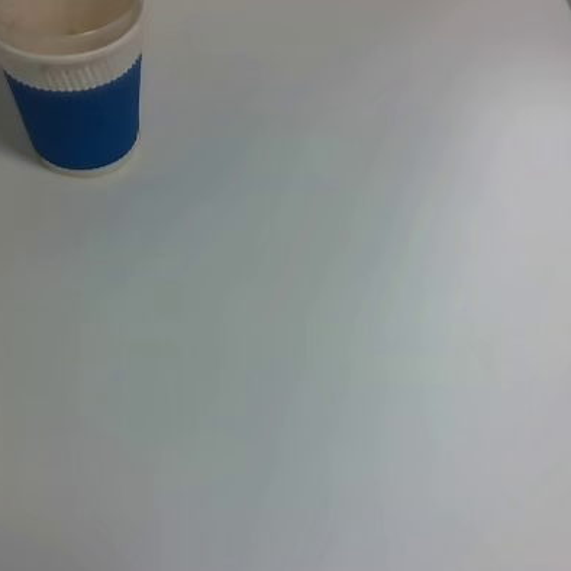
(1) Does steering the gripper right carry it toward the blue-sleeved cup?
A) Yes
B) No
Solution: B
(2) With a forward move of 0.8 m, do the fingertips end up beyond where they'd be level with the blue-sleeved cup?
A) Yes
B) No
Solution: A
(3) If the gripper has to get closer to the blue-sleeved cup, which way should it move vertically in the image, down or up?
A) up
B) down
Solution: A
